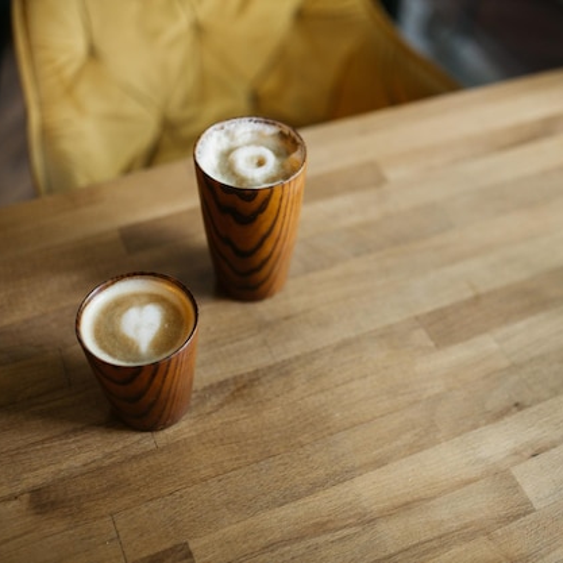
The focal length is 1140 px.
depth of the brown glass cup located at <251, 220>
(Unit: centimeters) 79.6
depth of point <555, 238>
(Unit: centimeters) 94.0
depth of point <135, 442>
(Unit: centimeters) 78.7
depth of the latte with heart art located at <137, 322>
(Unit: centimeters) 75.5
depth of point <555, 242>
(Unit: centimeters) 93.7
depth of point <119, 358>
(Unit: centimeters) 73.9
